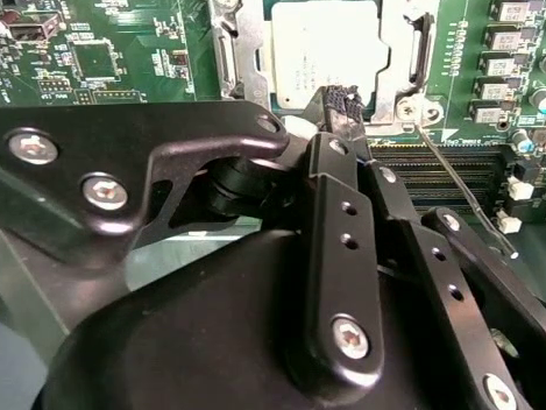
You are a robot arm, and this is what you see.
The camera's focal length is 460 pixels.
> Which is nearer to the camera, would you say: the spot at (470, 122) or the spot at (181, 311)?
The spot at (181, 311)
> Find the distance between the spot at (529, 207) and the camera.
About 222 mm
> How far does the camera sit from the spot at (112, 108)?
About 93 mm
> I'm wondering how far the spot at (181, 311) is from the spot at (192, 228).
About 46 mm
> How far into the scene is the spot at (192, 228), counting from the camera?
About 112 mm
